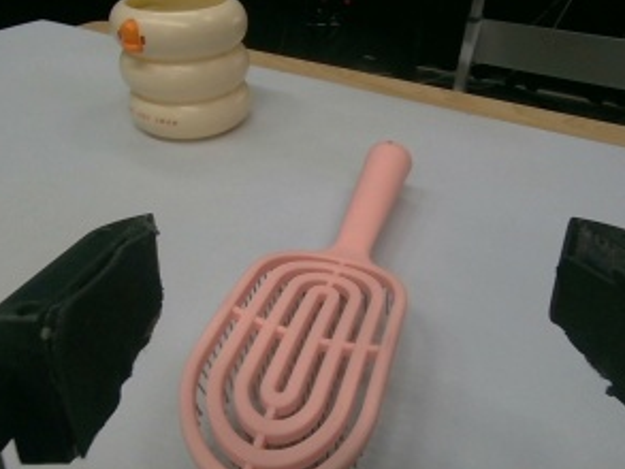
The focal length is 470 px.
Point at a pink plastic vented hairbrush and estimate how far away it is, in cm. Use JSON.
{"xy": [289, 365], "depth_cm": 17.4}
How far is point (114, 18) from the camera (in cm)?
33.6
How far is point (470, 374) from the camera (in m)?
0.211
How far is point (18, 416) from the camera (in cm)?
6.5
